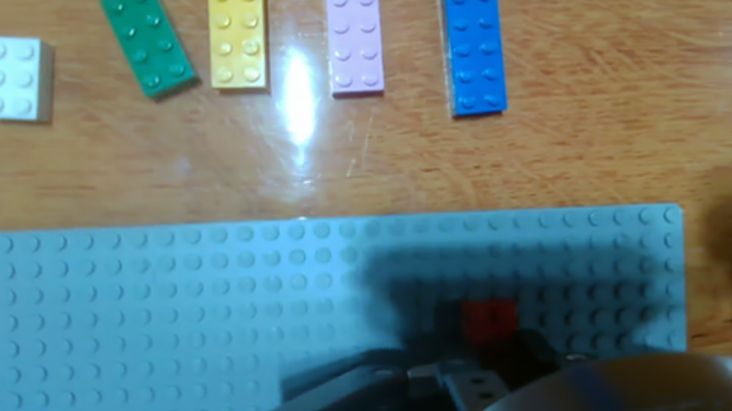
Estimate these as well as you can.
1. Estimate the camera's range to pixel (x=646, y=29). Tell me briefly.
About 0.220 m.
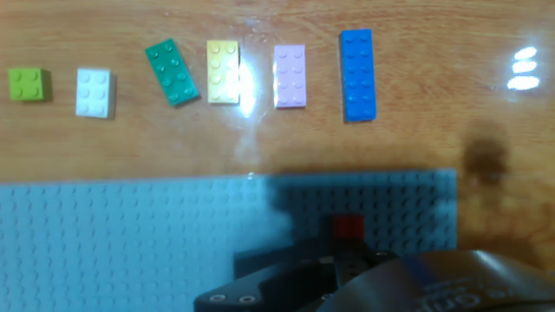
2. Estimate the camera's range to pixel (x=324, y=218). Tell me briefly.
About 0.220 m.
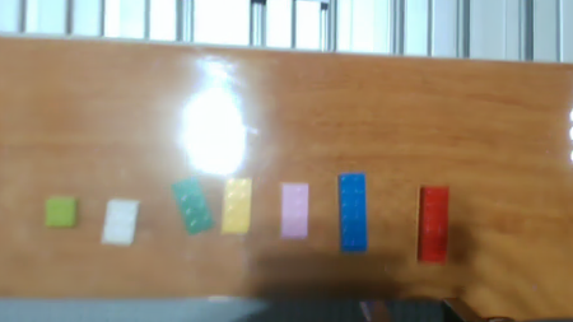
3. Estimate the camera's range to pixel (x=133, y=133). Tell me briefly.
About 0.356 m.
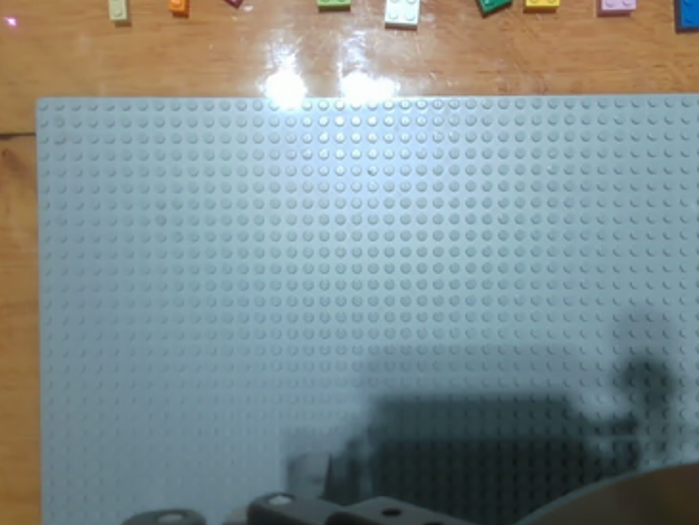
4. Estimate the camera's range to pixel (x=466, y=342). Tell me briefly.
About 0.423 m.
